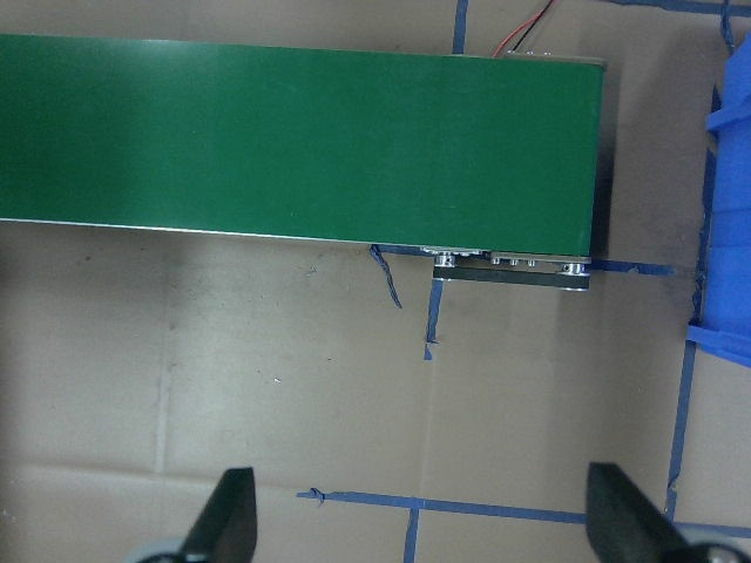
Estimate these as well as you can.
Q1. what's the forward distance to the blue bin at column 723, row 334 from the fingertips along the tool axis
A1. 28.7 cm.

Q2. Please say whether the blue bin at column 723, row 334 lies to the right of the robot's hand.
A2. Yes.

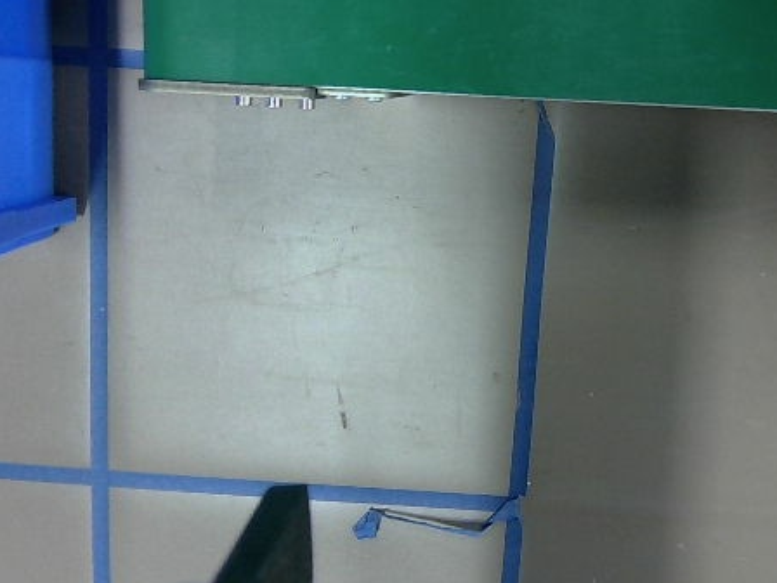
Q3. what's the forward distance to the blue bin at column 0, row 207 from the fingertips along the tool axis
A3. 22.6 cm.

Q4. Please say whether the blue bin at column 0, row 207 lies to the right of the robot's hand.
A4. No.

